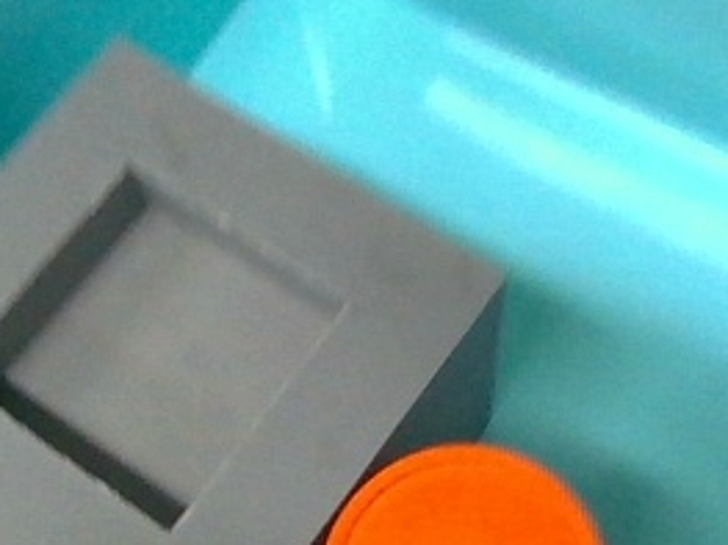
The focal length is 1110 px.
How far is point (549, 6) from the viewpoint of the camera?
0.285 meters

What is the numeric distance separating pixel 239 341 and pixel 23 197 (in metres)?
0.046

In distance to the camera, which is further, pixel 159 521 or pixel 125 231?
pixel 125 231

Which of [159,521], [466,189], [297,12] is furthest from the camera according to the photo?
[297,12]

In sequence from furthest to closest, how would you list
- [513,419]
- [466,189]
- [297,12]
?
[297,12]
[466,189]
[513,419]

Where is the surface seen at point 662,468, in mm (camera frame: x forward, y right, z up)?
(252, 70, -46)

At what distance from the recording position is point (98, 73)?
21.3 centimetres

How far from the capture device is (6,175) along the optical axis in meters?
0.205

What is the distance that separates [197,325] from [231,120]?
38mm

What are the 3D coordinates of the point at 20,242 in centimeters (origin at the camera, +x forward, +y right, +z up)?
(19.9, -6.1, 0.5)

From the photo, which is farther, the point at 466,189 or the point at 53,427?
the point at 466,189

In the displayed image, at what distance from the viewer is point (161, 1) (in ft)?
0.942

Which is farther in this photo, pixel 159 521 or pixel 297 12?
pixel 297 12

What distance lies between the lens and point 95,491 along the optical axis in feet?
0.582

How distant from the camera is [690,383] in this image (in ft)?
0.857

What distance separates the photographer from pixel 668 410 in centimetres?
25.9

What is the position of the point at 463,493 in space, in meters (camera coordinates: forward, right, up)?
(0.174, 0.016, -0.035)

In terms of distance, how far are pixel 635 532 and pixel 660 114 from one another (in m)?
0.111

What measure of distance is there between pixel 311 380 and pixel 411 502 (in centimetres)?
2.7

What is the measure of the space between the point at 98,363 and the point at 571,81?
0.157 meters

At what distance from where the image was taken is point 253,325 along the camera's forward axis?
7.89 inches

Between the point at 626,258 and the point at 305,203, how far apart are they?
109mm

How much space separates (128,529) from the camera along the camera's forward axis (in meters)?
0.174
